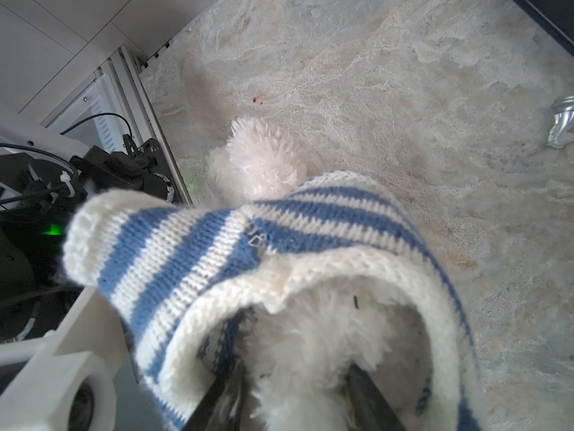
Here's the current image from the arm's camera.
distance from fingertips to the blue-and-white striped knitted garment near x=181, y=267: 57 millimeters
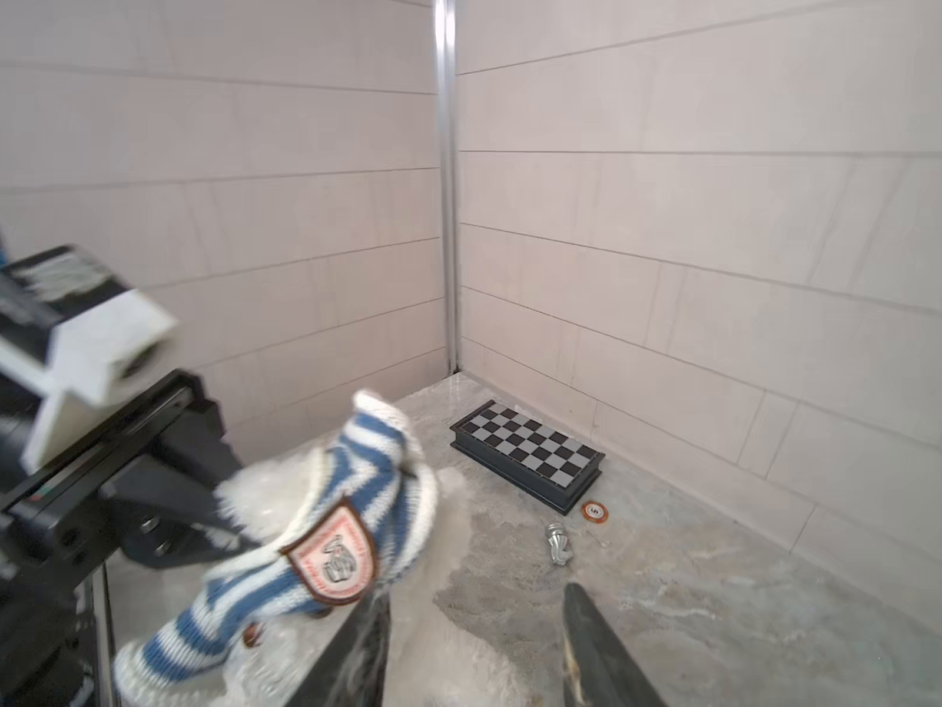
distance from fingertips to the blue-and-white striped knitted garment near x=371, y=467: 98 millimeters
